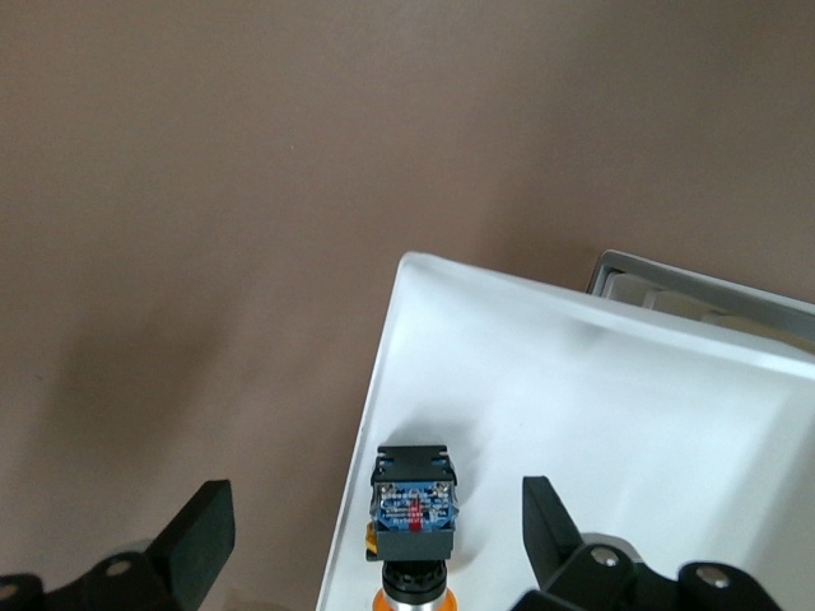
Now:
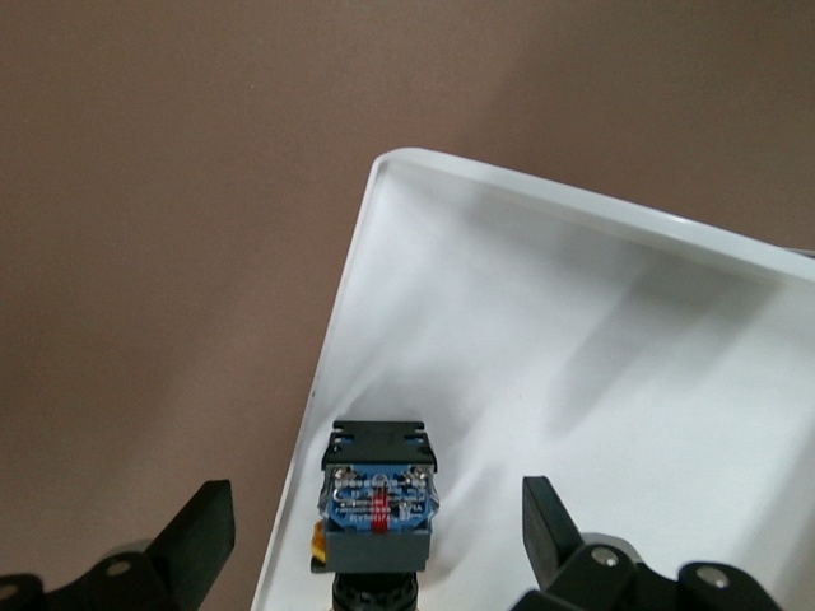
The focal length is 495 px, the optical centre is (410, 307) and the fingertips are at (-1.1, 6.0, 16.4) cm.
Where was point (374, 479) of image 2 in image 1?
[410, 493]
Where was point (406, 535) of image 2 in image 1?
[435, 533]
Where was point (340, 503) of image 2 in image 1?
[386, 510]
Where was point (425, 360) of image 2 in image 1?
[447, 400]
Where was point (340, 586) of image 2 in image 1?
[388, 570]
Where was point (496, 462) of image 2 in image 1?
[505, 473]
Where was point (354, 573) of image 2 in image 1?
[398, 561]
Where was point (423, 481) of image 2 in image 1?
[446, 493]
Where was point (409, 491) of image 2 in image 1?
[436, 501]
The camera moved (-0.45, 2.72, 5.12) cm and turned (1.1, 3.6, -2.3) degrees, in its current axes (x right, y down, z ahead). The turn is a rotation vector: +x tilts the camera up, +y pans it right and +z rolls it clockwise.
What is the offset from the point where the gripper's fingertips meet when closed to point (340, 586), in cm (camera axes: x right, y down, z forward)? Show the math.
Match in image 1: (388, 570)
Lens distortion: small
Without the rotation = (388, 570) rotated by (-1.1, -3.6, 2.3) degrees = (345, 582)
Disparity in x = 345 - 340 = 5 px, too small to triangulate
Estimated depth ≈ 20.2 cm
Right of the camera = (x - centre x) · depth / focal length = (340 - 410) · 20.2 / 495 = -2.9 cm
Down from the camera = (y - centre y) · depth / focal length = (586 - 307) · 20.2 / 495 = 11.4 cm
Offset = (right, down, depth) - fingertips = (-2.9, 11.4, 20.2) - (-1.1, 6.0, 16.4) = (-1.8, 5.4, 3.8) cm
Would the fingertips close on that exact spot? no
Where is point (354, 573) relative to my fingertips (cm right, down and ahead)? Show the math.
Match in image 1: (398, 561)
Lens distortion: small
Without the rotation = (398, 561) rotated by (-1.1, -3.6, 2.3) degrees = (356, 573)
Disparity in x = 356 - 354 = 2 px, too small to triangulate
Estimated depth ≈ 19.8 cm
Right of the camera ≈ -2.3 cm
Down from the camera ≈ 10.8 cm
Offset = (right, down, depth) - fingertips = (-2.3, 10.8, 19.8) - (-1.1, 6.0, 16.4) = (-1.2, 4.8, 3.4) cm
Would the fingertips close on that exact spot? no
